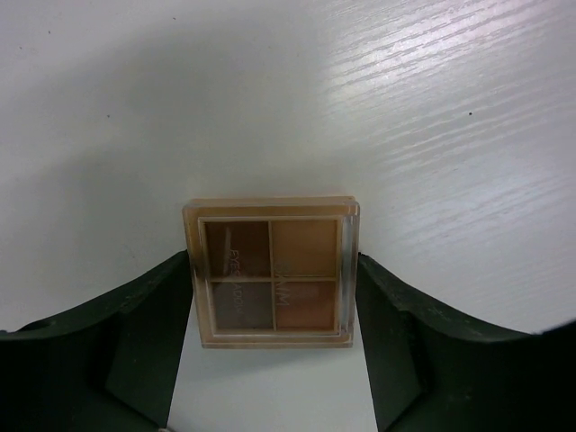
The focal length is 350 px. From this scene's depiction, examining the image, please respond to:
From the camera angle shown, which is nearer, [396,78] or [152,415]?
[152,415]

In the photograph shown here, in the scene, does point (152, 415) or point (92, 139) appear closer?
point (152, 415)

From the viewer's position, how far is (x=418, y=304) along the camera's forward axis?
0.089m

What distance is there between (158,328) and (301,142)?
3.16 inches

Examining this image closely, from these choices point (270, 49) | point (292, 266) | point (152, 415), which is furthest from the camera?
point (292, 266)

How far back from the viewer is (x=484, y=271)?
0.498 ft

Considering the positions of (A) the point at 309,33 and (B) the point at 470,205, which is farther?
(B) the point at 470,205

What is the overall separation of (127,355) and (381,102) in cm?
11.3

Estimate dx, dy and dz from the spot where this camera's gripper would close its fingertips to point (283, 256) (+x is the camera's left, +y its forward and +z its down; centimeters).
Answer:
(-0.4, -0.9, -0.3)

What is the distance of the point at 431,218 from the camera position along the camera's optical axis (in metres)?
0.143

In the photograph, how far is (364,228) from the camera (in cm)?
14.5

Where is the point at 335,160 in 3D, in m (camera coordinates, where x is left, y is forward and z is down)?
(-0.017, 0.135, -0.021)

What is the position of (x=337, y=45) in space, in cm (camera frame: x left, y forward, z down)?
(-1.6, 12.1, -5.9)

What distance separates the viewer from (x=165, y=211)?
0.143m

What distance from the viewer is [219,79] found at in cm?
12.5

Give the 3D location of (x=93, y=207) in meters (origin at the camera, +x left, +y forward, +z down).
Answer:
(0.081, 0.142, -0.004)

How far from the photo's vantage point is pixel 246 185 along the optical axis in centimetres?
13.9

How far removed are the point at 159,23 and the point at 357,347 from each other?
156 millimetres

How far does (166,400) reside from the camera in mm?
111

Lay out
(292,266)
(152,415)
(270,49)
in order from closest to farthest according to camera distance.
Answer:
(152,415)
(270,49)
(292,266)

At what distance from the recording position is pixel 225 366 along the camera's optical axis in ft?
0.564

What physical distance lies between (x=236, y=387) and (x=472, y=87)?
170 mm

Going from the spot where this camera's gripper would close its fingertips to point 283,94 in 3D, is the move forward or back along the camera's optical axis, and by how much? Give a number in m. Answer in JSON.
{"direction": "back", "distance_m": 0.023}

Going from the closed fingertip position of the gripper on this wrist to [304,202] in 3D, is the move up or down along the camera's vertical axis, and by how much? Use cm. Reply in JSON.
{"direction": "up", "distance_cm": 2.4}

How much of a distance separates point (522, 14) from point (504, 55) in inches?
0.50

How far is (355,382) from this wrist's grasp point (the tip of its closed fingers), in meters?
0.080
